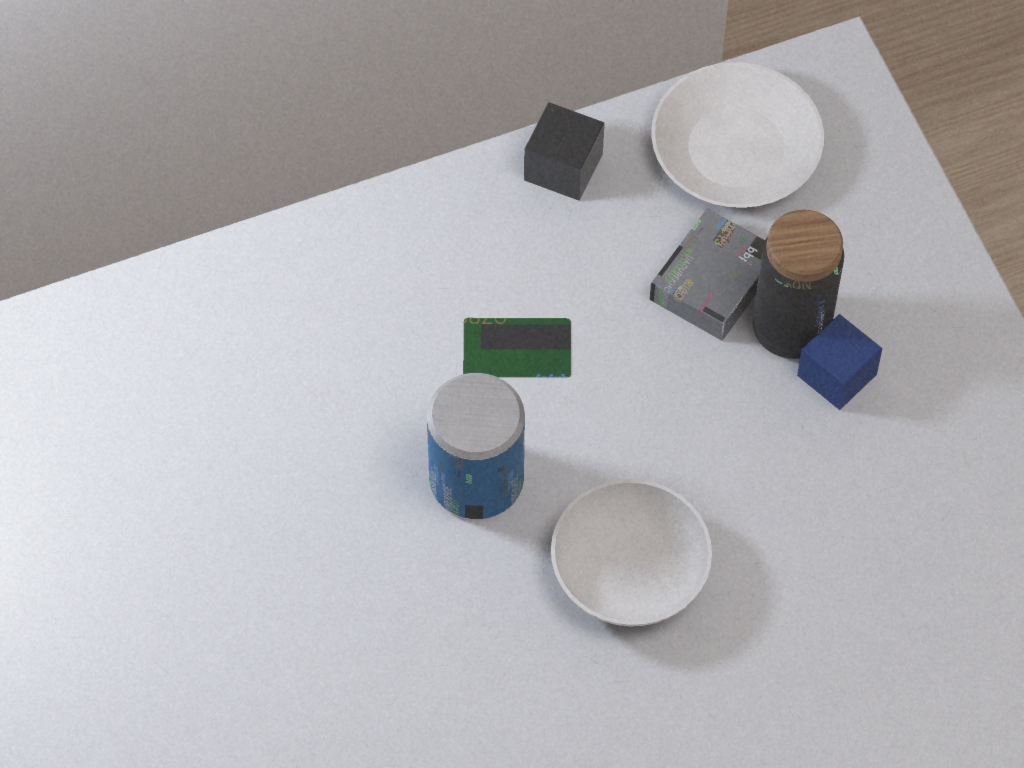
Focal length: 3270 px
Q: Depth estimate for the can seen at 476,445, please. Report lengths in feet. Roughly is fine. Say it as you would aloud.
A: eight feet
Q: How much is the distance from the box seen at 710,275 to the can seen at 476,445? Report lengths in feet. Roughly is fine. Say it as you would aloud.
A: one foot
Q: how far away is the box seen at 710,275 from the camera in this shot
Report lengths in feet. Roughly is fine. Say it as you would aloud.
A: nine feet
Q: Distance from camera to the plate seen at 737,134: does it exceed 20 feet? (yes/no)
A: no
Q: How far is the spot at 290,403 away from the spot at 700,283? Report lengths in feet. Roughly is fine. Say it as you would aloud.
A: one foot
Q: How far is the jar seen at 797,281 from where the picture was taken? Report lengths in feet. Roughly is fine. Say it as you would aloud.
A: eight feet
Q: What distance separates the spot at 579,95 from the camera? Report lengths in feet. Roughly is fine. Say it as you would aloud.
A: eleven feet
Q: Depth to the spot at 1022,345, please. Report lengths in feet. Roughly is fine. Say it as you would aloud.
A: nine feet
